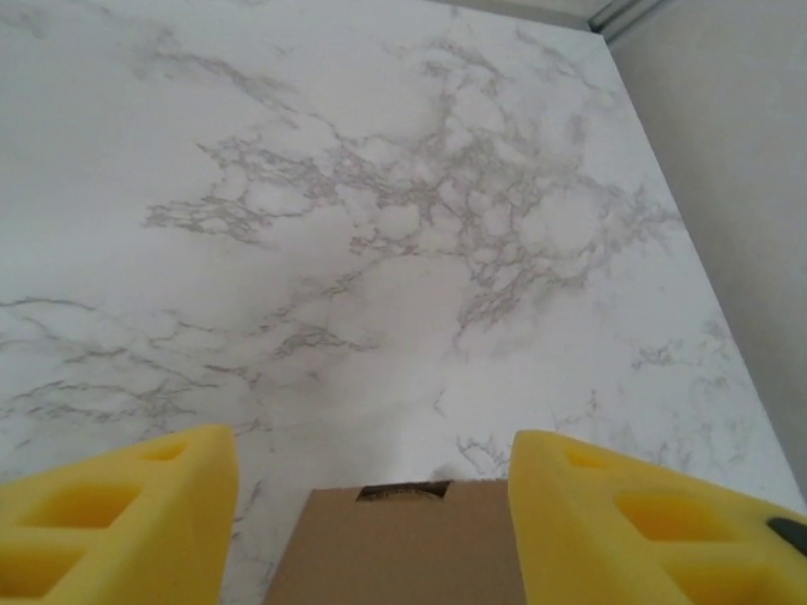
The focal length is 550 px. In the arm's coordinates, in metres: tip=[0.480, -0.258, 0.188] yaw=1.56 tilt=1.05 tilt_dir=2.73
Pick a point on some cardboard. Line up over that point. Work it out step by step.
Cardboard: pixel (395, 553)
Going straight down, the gripper lands at: (139, 491)
Error right in the image ≈ 0.066 m
Error up in the image ≈ -0.019 m
Image right, in the arm's axes = (cos(yaw), sin(yaw)) = (cos(1.56), sin(1.56)) = (0.011, 1.000)
Image up, in the arm's axes = (-sin(yaw), cos(yaw)) = (-1.000, 0.011)
Move = error right × image right + error up × image up = 0.066 × (0.011, 1.000) + (-0.019) × (-1.000, 0.011) = (0.020, 0.066) m
Goal = tip + move = (0.480, -0.258) + (0.020, 0.066) = (0.500, -0.192) m
Length of the move = √(0.020² + 0.066²) = 0.069 m
Lined up before moving (within 0.02 m)? 0.069 ≥ 0.02, so no
